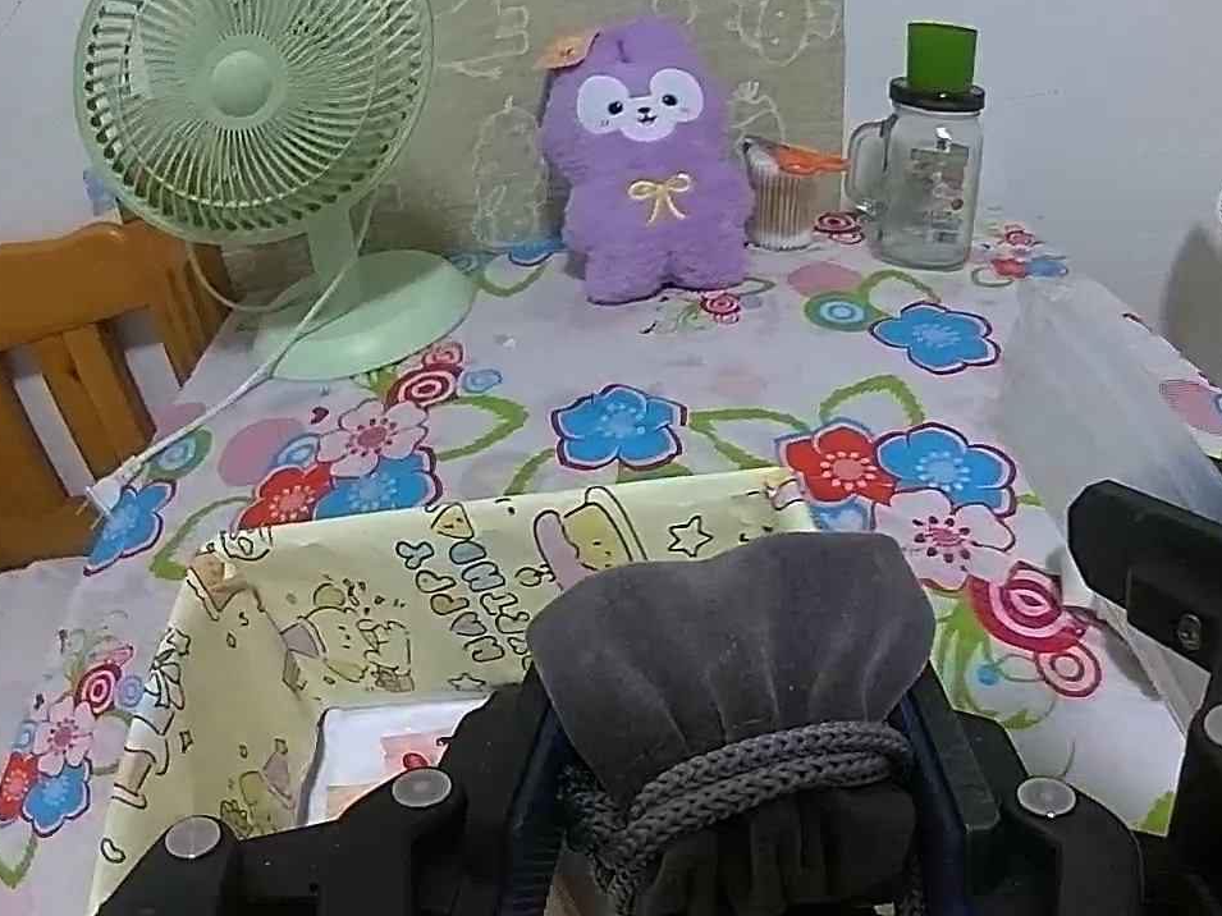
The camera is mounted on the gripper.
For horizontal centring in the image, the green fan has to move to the right.
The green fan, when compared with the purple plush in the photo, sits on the left.
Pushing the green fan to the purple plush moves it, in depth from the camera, farther
